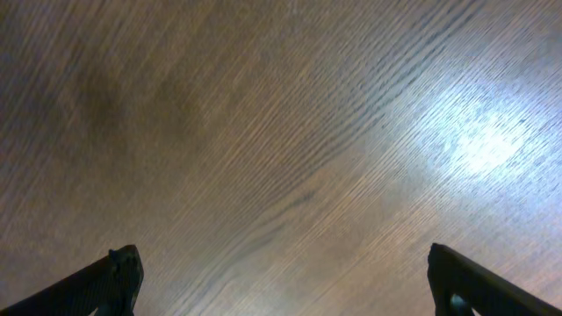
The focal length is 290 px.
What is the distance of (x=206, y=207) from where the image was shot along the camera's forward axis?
0.728 ft

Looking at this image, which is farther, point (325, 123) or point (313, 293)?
point (313, 293)

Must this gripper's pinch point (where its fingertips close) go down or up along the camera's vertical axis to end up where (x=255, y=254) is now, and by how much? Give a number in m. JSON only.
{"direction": "down", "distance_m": 0.047}

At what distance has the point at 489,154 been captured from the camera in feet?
0.706

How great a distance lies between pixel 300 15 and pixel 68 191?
21.1cm

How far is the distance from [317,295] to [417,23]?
0.753ft

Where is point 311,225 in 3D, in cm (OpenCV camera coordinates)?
(2.6, 5.5, 23.0)

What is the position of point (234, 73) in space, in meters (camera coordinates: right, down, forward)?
(-0.030, -0.056, 0.190)

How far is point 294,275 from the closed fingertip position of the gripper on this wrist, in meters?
0.167

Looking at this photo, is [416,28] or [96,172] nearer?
[416,28]

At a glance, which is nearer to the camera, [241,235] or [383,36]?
[383,36]

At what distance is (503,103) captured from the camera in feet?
0.664

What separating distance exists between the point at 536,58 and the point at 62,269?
39.5 centimetres

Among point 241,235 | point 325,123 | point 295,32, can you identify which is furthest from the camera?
point 241,235

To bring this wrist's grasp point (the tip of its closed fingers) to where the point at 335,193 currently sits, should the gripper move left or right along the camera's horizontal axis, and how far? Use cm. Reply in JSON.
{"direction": "right", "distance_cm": 4.5}

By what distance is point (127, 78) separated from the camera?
0.189 meters

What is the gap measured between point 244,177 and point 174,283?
0.118m

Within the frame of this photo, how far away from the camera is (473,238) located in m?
0.240

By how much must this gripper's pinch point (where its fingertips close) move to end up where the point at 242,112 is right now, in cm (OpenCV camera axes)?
(-2.5, -6.5, 10.4)

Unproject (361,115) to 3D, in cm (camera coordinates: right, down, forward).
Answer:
(5.9, -2.9, 20.2)

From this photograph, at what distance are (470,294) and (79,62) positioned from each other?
0.232 m

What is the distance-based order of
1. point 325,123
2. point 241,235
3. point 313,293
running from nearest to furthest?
1. point 325,123
2. point 241,235
3. point 313,293

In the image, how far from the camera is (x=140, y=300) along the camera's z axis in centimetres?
25.0

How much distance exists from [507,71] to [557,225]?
0.146m

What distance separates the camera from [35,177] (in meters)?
0.209

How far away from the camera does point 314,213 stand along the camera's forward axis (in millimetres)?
227

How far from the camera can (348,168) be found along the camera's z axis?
21.5 centimetres
